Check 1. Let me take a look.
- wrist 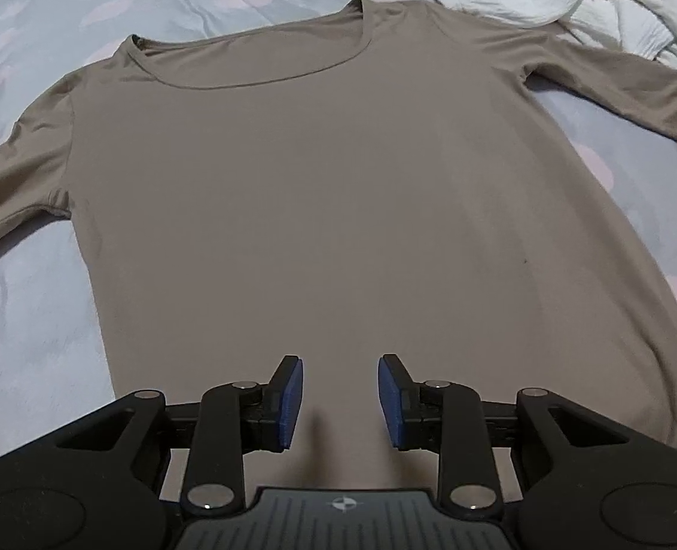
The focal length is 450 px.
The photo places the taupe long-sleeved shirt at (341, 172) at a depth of 29.1 cm.
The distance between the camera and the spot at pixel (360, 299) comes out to 24.2 cm.
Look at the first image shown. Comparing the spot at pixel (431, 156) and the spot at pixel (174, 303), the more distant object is the spot at pixel (431, 156).
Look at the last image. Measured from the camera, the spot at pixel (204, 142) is 30.1 cm away.
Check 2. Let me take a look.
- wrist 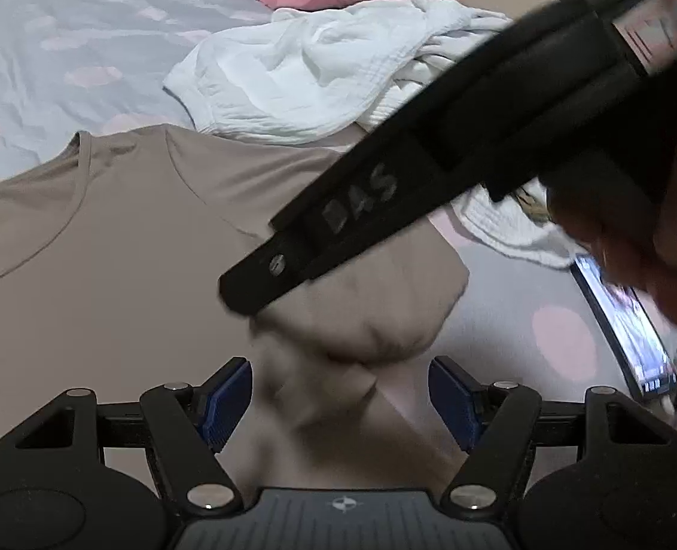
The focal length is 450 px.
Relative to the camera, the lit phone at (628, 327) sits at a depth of 33.1 cm.
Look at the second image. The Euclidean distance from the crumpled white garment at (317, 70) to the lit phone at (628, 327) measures 39.0 cm.
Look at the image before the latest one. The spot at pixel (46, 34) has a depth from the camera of 42.4 cm.
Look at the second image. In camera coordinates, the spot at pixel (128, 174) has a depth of 30.8 cm.
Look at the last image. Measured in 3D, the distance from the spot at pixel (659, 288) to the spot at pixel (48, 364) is 26.3 cm.
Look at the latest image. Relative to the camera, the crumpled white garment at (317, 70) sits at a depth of 43.0 cm.
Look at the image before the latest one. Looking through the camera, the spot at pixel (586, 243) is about 27.1 cm away.
